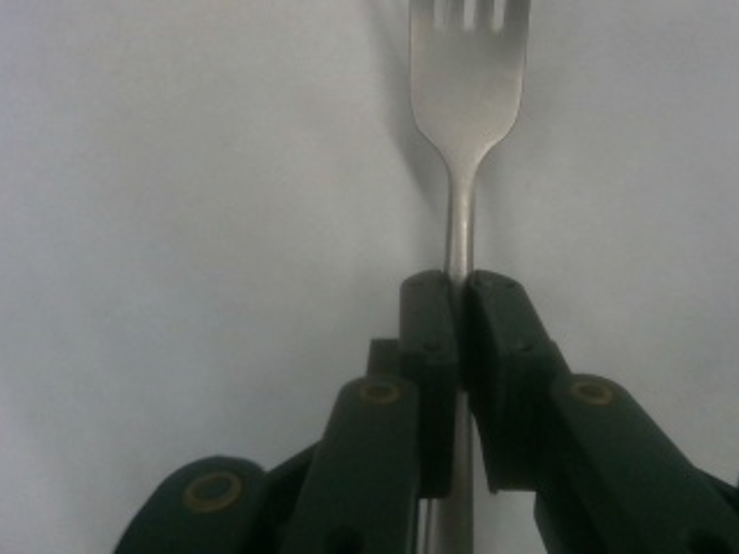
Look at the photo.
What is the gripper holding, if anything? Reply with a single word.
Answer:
Fork
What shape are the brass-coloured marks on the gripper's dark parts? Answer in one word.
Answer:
Round
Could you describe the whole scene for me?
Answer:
A dark gripper reaches in from the bottom of the view, its two fingers closed around the handle of a metal fork. The fork's tines point toward the top and are partly cut off by the edge of the photo. Behind it is a plain, pale grey-white surface with soft shadows.
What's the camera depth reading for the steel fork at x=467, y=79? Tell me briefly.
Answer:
It's 9.3 cm away.
